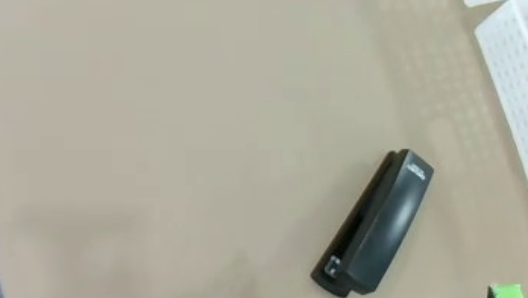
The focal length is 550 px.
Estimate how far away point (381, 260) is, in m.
0.37
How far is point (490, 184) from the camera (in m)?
0.46
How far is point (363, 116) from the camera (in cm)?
43.7
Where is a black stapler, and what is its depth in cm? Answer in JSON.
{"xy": [361, 251], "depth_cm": 37.0}
